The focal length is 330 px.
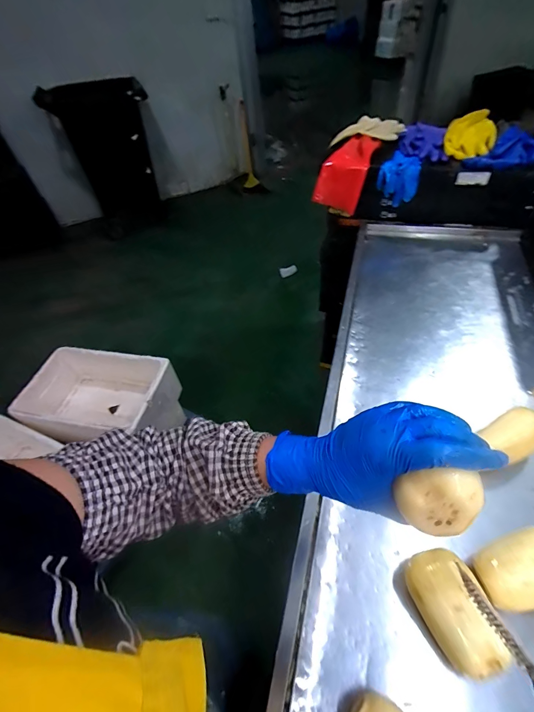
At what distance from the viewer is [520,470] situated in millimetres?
571

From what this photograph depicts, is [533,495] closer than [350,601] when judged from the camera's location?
No

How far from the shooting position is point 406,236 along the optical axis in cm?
102.8

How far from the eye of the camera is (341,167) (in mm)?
983

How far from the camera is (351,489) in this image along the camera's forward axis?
294 mm

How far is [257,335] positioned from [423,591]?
5.295ft

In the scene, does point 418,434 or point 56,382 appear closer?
point 418,434

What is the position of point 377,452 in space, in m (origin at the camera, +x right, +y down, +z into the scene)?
(0.091, 0.080, 0.275)

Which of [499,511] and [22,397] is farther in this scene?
[22,397]

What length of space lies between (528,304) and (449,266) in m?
0.21

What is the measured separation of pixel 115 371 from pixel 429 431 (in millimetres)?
1292

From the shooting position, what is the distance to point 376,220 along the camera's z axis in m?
1.05

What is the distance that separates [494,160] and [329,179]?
1.400 ft

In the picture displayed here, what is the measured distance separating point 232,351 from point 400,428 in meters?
1.77

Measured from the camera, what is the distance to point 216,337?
2026 mm

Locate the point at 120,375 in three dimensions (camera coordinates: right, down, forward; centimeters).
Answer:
(-59.0, 7.6, 133.8)

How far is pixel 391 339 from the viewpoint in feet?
2.57

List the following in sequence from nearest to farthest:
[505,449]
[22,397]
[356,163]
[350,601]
[350,601]
[505,449]
[356,163]
[22,397]

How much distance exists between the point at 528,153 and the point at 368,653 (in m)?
1.14

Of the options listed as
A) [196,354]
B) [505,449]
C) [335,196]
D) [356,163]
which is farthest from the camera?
[196,354]

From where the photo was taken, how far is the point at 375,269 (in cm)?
93.3

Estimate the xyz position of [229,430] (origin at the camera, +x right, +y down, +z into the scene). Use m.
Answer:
(-0.040, 0.080, 0.356)

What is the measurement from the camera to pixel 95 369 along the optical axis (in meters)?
1.33
